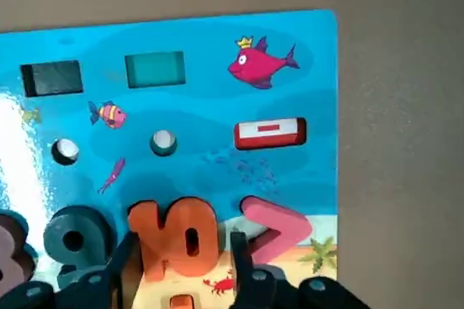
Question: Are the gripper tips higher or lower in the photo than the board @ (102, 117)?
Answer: lower

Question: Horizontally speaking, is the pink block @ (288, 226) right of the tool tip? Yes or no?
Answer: yes

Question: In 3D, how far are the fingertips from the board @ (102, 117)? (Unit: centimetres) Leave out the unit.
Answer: 7.3

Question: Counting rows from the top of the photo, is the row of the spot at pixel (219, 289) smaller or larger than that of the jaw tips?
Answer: larger

